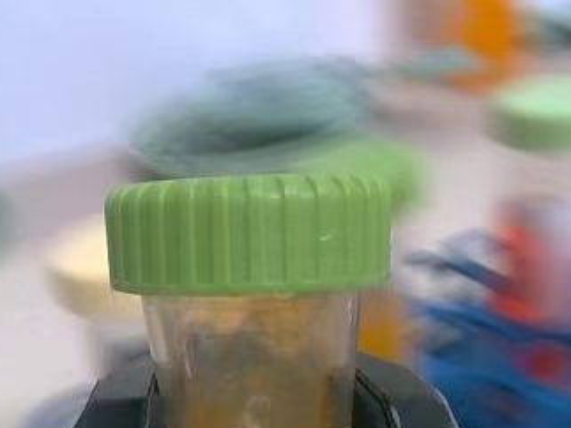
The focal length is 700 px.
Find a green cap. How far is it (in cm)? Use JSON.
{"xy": [294, 232], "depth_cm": 7.2}
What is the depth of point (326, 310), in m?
0.08
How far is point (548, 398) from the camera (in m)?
0.20
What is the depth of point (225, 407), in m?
0.08
